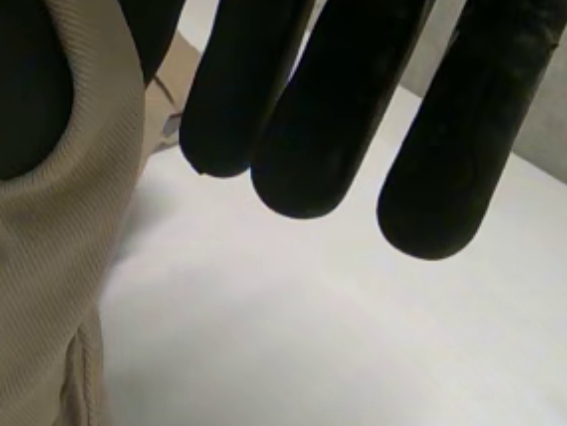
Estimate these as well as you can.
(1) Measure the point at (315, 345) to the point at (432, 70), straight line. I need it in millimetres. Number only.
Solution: 352
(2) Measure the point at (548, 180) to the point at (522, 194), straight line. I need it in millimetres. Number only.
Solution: 45
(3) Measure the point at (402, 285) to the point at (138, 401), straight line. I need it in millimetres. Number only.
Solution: 181
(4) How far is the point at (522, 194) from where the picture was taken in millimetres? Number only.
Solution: 587
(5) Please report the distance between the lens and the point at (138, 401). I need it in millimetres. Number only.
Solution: 318
